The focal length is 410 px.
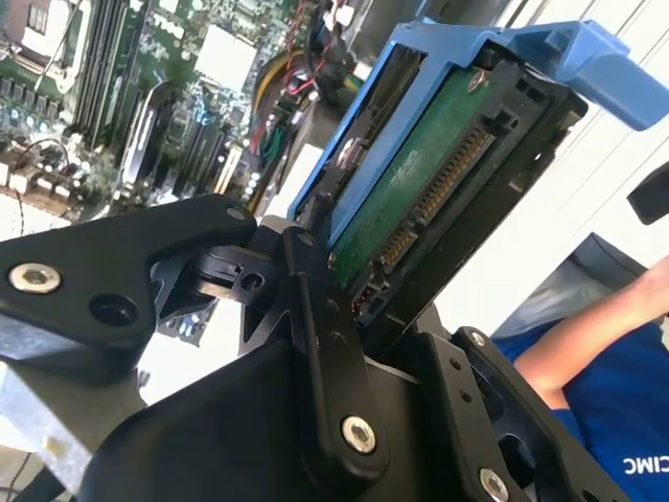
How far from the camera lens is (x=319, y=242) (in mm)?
118

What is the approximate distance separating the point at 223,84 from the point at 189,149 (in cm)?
7.4

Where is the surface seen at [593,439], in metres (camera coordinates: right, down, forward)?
(0.444, 0.319, 0.704)

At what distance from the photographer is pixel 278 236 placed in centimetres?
11.4

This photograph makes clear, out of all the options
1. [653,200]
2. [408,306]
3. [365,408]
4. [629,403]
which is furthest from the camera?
[629,403]

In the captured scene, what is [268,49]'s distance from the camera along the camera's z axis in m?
0.372

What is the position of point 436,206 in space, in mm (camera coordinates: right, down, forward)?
(23, -11, 95)

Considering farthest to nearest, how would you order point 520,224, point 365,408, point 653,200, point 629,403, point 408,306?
point 629,403 > point 653,200 > point 520,224 > point 408,306 > point 365,408

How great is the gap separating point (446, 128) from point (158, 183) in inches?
16.01

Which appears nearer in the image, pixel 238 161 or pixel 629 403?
pixel 238 161

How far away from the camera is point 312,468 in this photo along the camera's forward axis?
0.060 m

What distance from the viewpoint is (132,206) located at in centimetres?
44.5

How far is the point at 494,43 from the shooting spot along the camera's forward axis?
9.0 cm

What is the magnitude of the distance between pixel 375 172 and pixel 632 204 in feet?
2.087

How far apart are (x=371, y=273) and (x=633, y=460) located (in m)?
0.790

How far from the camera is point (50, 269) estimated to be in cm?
6.4

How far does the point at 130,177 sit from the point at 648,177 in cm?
66.0

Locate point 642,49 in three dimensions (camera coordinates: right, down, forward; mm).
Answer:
(294, -196, 392)

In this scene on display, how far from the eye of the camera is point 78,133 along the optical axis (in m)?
0.406

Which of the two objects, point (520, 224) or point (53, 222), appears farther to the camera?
point (520, 224)

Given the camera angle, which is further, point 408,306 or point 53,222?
point 53,222

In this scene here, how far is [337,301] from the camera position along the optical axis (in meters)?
0.091

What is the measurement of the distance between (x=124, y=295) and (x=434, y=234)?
66 mm
